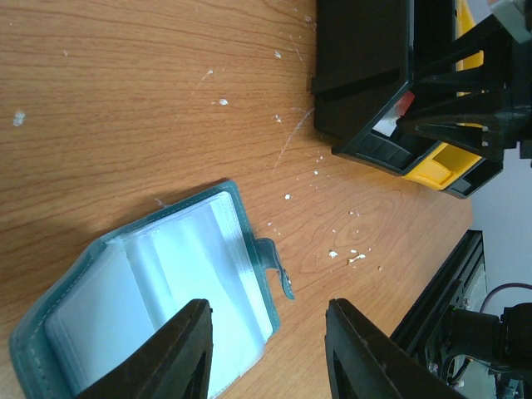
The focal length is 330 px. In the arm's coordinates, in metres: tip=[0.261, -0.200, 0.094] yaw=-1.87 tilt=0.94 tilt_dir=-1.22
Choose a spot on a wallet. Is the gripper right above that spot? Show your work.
Wallet: at (194, 249)
Spot straight below the gripper: (150, 288)
Offset right in the image ≈ 0.021 m
Offset up in the image ≈ 0.016 m
Image right, in the arm's axes = (cos(yaw), sin(yaw)) = (cos(-1.87), sin(-1.87)) = (-0.295, -0.956)
Image up, in the arm's axes = (-sin(yaw), cos(yaw)) = (0.956, -0.295)
Move = offset right * image right + offset up * image up = 0.021 * (-0.295, -0.956) + 0.016 * (0.956, -0.295) = (0.009, -0.025) m
Target = tip + move = (0.261, -0.200) + (0.009, -0.025) = (0.270, -0.225) m
Length of the move = sqrt(0.009^2 + (-0.025)^2) = 0.027 m
Lined up (within 0.02 m)? 0.027 >= 0.02, so no
